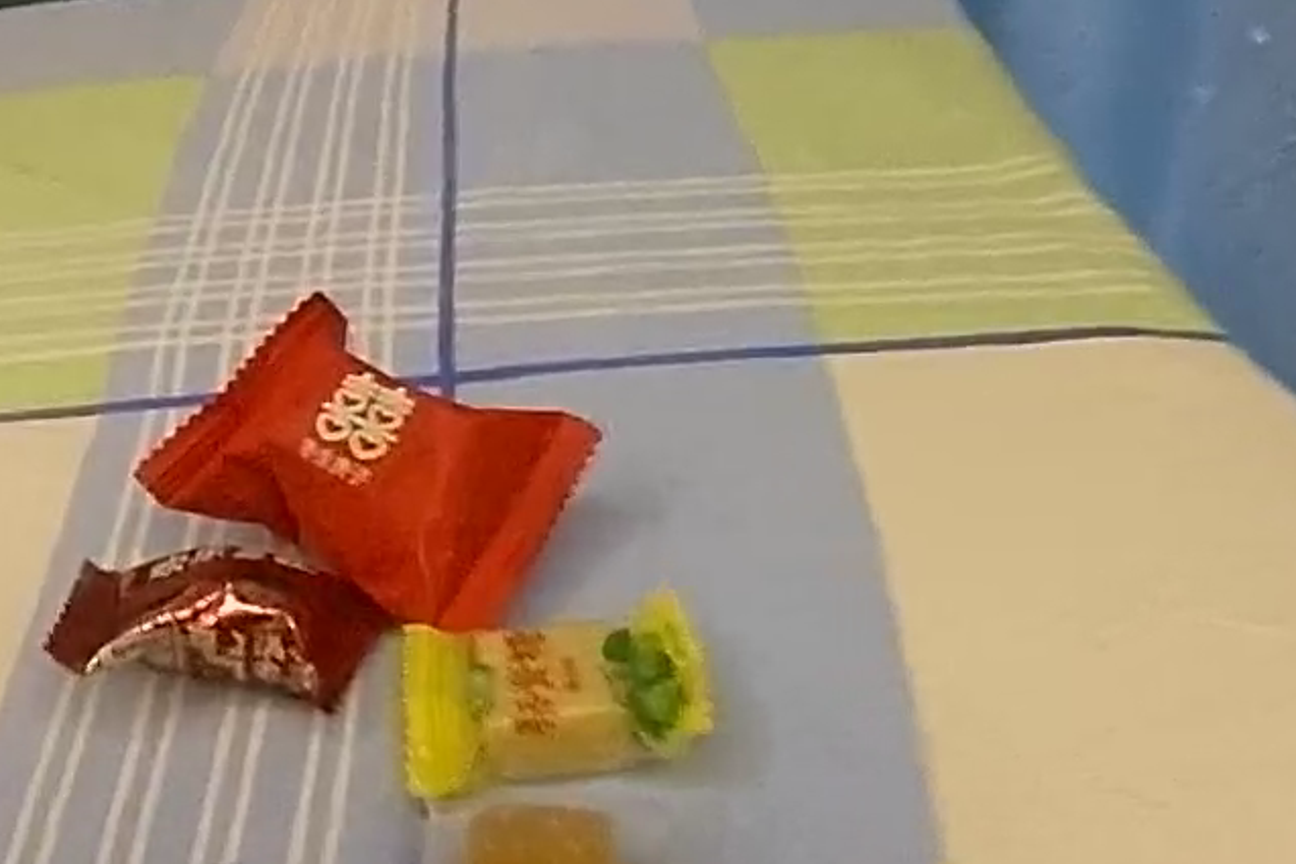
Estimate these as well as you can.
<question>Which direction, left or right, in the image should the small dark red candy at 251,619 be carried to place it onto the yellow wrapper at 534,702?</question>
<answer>right</answer>
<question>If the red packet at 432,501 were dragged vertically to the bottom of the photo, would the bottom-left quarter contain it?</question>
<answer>yes</answer>
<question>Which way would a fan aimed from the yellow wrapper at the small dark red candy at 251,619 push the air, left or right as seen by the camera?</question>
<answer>left</answer>
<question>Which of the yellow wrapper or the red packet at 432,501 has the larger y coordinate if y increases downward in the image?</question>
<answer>the yellow wrapper</answer>
